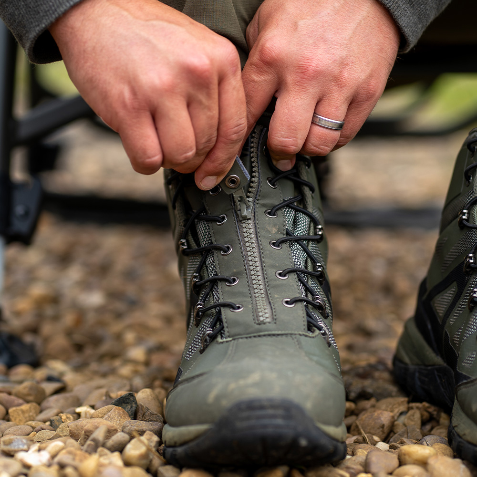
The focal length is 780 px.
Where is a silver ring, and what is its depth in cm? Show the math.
Location: (327, 122)
Opposite edges: (311, 118), (342, 127)
Apparent size = √((342 - 311)² + (127 - 118)²) = 32 px
Real size ≈ 2.1 cm
Distance from the camera = focal length × real size / apparent size = 780 × 2.1 / 32 = 51.2 cm
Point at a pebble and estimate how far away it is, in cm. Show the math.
Location: (89, 427)
Opposite edges: (68, 429), (115, 426)
Apparent size = √((115 - 68)² + (429 - 426)²) = 47 px
Real size ≈ 3.0 cm
Distance from the camera = focal length × real size / apparent size = 780 × 3.0 / 47 = 49.8 cm
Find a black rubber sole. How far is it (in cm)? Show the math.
Location: (259, 439)
Opposite edges: (164, 448), (343, 442)
Apparent size = √((343 - 164)² + (448 - 442)²) = 179 px
Real size ≈ 9.7 cm
Distance from the camera = focal length × real size / apparent size = 780 × 9.7 / 179 = 42.3 cm
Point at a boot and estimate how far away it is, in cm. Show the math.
Location: (253, 321)
Opposite edges: (255, 126), (258, 464)
Apparent size = √((258 - 255)² + (464 - 126)²) = 338 px
Real size ≈ 21.5 cm
Distance from the camera = focal length × real size / apparent size = 780 × 21.5 / 338 = 49.6 cm
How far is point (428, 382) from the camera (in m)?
0.554
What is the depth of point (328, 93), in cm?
50.3
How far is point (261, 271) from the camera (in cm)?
51.1
